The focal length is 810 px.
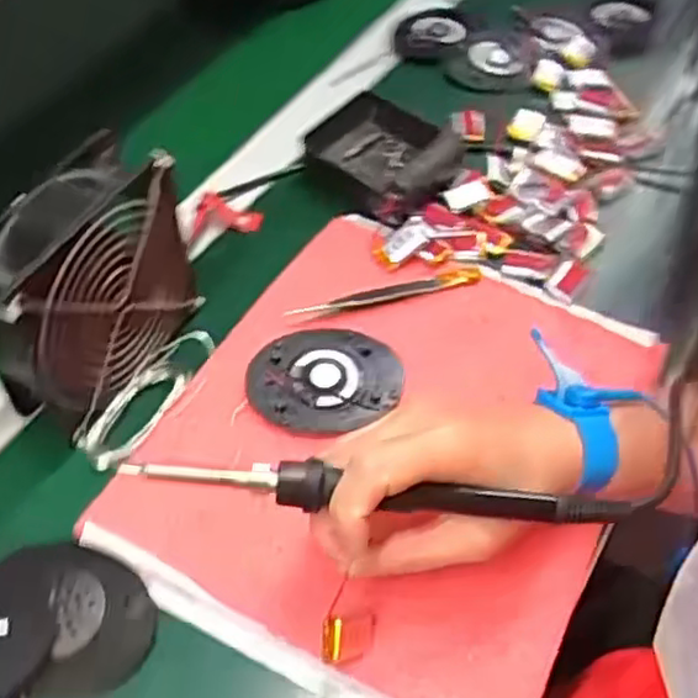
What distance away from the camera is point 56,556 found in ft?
1.27

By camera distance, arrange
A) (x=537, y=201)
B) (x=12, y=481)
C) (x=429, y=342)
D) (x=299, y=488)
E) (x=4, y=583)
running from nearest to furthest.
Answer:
1. (x=299, y=488)
2. (x=4, y=583)
3. (x=12, y=481)
4. (x=429, y=342)
5. (x=537, y=201)

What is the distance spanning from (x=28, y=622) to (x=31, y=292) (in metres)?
0.15

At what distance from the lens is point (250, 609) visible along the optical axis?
38.6cm

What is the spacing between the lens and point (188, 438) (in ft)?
1.41

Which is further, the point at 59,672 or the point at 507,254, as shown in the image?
the point at 507,254

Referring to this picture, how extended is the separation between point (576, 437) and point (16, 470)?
28.8 cm

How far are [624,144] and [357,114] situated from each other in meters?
0.20

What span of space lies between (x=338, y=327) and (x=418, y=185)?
4.80 inches

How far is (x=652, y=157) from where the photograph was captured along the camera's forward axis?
606 mm

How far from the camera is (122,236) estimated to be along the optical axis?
0.40m

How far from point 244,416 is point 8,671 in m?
0.17

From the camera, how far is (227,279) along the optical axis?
1.717 ft

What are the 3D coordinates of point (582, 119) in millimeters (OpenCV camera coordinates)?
(178, -175, 628)

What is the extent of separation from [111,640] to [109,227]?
198mm

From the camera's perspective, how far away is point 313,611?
381mm

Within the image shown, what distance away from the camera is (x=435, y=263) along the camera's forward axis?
516mm

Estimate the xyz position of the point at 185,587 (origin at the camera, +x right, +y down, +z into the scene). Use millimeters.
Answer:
(-80, 116, 386)

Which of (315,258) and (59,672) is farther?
(315,258)

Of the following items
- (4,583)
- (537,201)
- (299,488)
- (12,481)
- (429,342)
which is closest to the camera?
(299,488)

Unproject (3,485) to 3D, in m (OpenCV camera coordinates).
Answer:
(-0.183, 0.072, 0.418)

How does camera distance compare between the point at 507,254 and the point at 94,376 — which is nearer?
the point at 94,376

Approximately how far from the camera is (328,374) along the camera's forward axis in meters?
0.45
